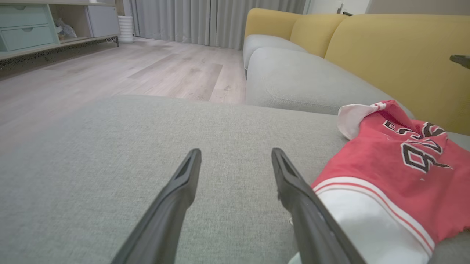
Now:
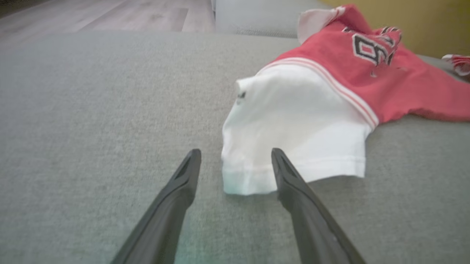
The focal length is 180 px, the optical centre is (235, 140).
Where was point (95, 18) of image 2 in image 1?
[143, 68]
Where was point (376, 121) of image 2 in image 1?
[432, 246]
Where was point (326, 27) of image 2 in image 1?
[366, 118]
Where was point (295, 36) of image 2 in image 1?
[326, 107]
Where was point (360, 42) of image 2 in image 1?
[409, 151]
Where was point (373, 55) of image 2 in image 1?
[423, 165]
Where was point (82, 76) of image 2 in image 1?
[140, 155]
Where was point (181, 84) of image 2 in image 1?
[229, 176]
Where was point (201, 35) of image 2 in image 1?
[244, 112]
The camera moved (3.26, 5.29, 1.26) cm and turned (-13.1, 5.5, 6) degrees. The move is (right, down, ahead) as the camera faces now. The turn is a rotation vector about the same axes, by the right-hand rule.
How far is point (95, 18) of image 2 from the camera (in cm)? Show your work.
In image 1: (143, 68)
Lens distortion: too large to triangulate
Estimated depth: about 142.8 cm
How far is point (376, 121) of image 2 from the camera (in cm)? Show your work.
In image 1: (432, 246)
Lens distortion: too large to triangulate
Estimated depth: about 15.0 cm
